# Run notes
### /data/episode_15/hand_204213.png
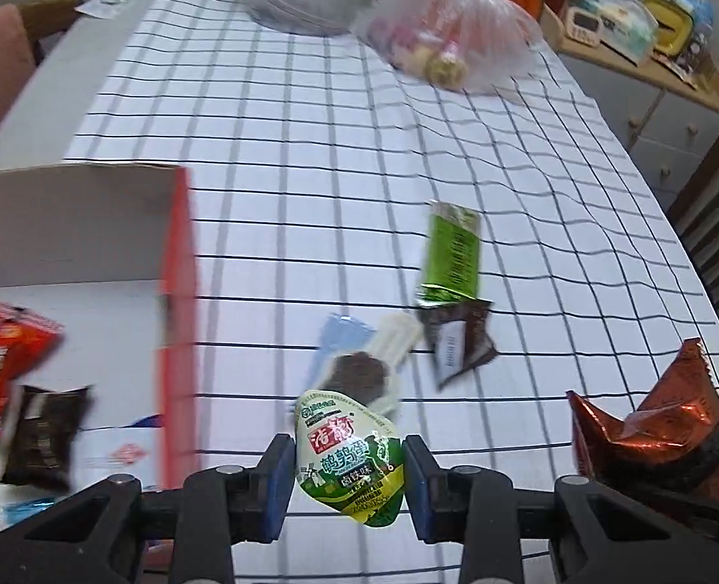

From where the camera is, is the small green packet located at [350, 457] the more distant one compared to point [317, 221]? nope
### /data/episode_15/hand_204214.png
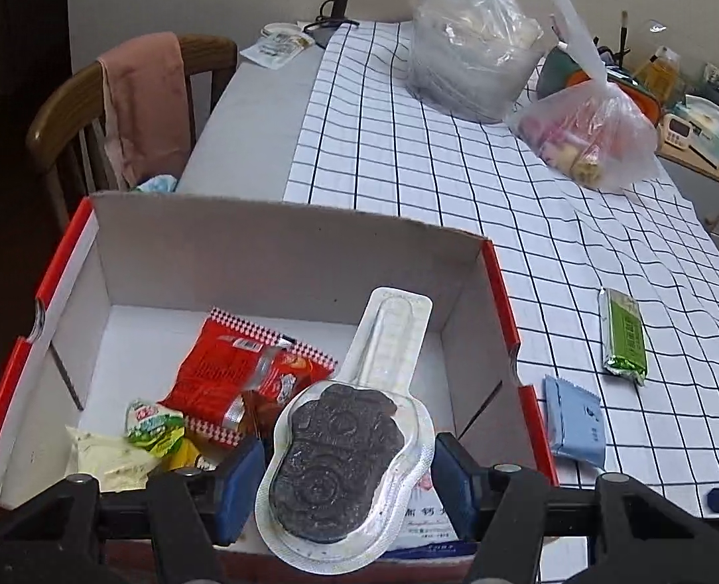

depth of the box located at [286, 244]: roughly 341 millimeters
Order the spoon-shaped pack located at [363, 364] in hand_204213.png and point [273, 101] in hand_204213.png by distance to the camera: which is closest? the spoon-shaped pack located at [363, 364] in hand_204213.png
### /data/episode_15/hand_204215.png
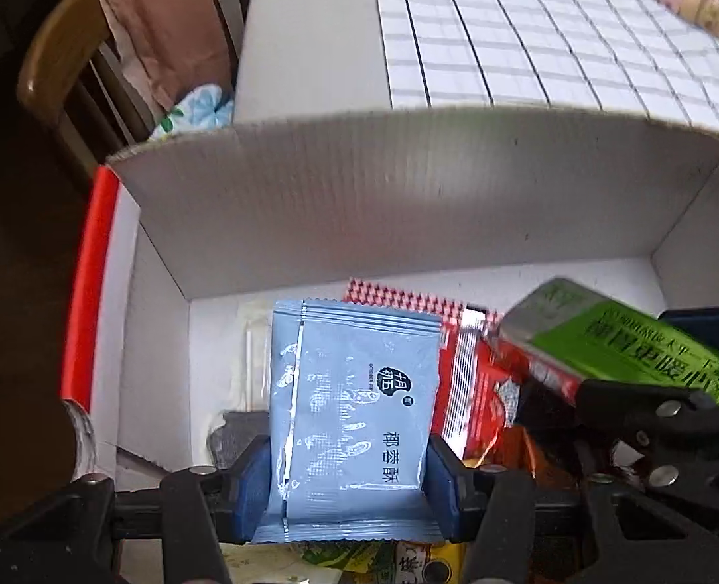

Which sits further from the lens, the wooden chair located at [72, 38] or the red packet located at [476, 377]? the wooden chair
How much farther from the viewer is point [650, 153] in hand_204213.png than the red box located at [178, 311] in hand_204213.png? roughly 739 millimeters
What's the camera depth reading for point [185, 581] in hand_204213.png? roughly 59 millimeters
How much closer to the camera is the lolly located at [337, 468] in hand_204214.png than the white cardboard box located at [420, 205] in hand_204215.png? 82 millimeters
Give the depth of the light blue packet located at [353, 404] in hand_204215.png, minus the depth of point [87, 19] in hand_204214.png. -761 millimeters
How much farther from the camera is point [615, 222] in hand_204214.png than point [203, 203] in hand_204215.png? 428 millimeters
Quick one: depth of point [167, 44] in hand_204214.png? roughly 690 millimeters
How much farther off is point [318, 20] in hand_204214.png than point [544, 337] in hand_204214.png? roughly 413 millimeters
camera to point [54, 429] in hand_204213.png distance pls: roughly 242 millimeters
